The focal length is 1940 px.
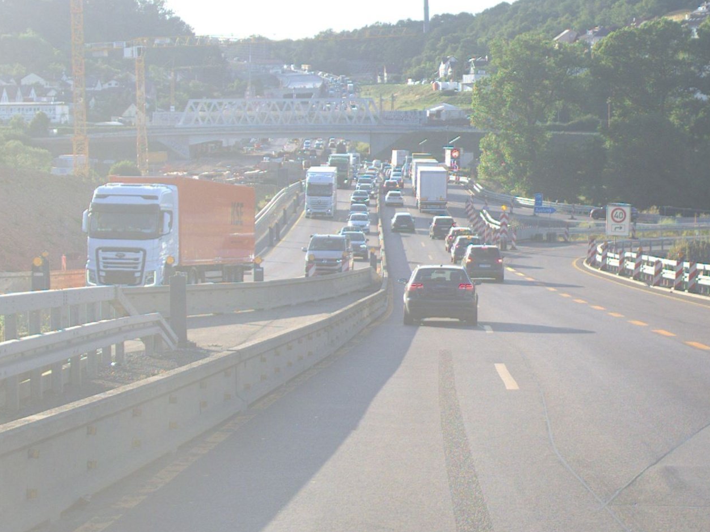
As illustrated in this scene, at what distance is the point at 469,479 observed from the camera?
554 inches

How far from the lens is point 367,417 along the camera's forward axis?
19.2m

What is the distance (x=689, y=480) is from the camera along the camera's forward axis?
13.9 m

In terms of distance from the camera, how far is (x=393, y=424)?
1853cm

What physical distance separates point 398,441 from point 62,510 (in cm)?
610

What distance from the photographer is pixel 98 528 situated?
11.4 metres

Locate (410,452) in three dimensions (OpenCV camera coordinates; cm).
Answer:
(46, 152, 1592)

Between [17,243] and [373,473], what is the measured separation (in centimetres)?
6448

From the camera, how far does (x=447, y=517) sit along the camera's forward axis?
1200cm

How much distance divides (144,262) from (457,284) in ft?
76.2

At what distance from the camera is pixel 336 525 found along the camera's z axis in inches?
460

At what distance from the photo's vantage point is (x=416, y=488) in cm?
1354

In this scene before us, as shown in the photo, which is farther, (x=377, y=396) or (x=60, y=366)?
(x=377, y=396)

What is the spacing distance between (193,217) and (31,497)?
5525 centimetres

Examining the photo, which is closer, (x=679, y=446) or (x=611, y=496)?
(x=611, y=496)

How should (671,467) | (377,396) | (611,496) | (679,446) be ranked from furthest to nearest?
(377,396)
(679,446)
(671,467)
(611,496)

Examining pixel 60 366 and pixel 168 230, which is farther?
pixel 168 230

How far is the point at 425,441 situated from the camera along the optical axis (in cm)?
1702

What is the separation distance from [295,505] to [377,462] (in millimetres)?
2708

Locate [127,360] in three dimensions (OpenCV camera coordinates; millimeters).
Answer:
(-3104, 1275, 26663)

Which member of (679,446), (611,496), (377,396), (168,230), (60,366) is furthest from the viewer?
(168,230)

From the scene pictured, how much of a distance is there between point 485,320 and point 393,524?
32.6 metres

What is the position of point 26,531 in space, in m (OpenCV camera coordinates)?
(-1.73, 1.39, 10.32)
